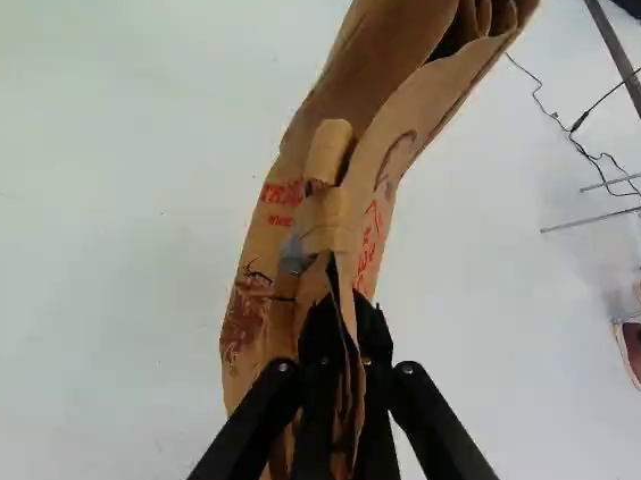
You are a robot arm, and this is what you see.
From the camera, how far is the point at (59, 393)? Close to 659 mm.
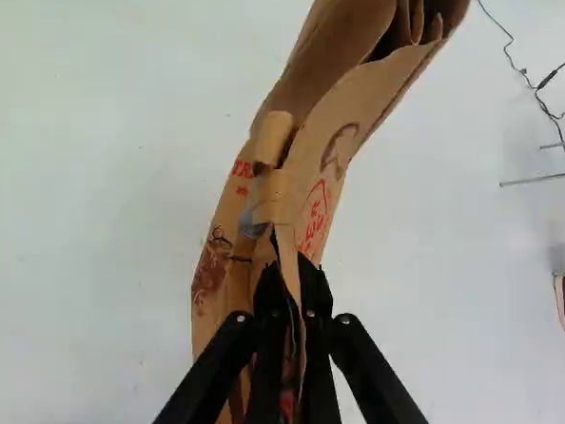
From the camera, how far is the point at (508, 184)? Close to 1103 mm.
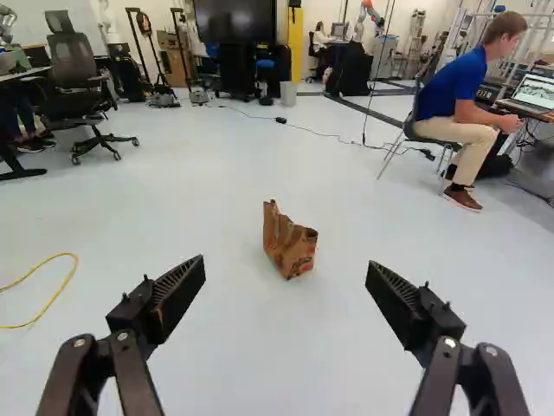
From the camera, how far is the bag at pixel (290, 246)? Close to 1068 mm.
